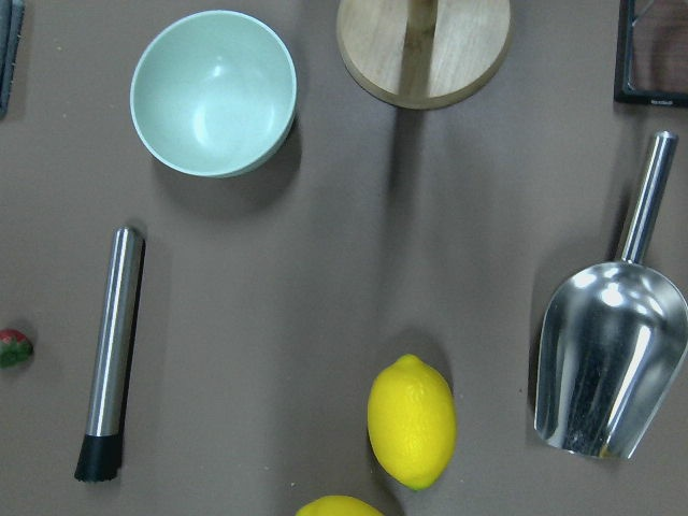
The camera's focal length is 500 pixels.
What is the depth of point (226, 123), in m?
0.43
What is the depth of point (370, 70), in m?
0.42
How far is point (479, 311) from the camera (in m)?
0.40
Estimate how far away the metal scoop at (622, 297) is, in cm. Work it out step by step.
Physical size: about 23.5 cm
Opposite edges: (591, 454), (655, 134)
Size in pixels = sqrt((655 - 591)^2 + (454 - 134)^2) = 326 px
Distance from the camera = focal length * physical size / size in pixels = 500 * 23.5 / 326 = 36.0 cm
